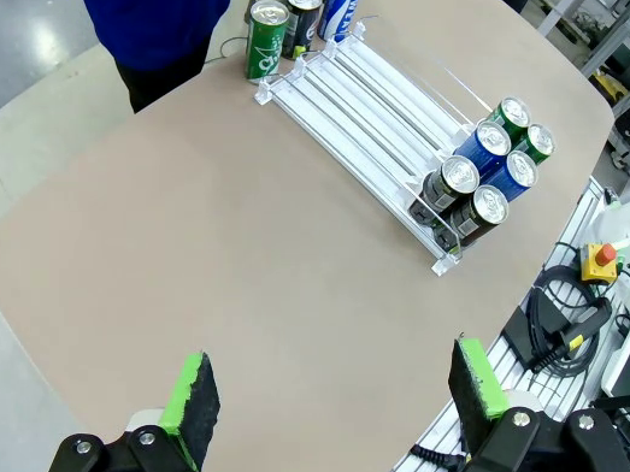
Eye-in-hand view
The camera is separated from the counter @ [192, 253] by 540 mm.
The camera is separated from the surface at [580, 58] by 2382 mm.
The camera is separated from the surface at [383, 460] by 499 mm.
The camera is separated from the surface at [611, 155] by 2111 mm.
